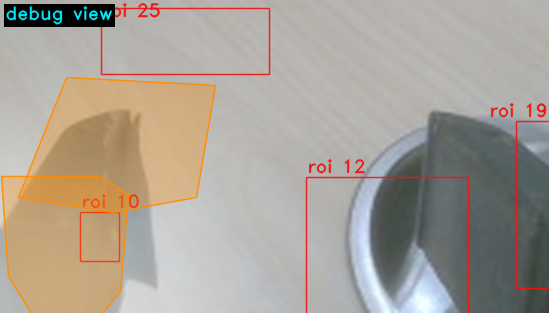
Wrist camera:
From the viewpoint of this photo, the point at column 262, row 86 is 0.327 m away.
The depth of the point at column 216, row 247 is 0.271 m.
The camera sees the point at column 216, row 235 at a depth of 0.274 m.
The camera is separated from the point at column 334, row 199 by 0.289 m.
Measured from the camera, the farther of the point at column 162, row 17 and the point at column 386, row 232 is the point at column 162, row 17.
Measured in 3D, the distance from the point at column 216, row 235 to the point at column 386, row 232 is 0.069 m.
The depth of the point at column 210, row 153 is 0.300 m.
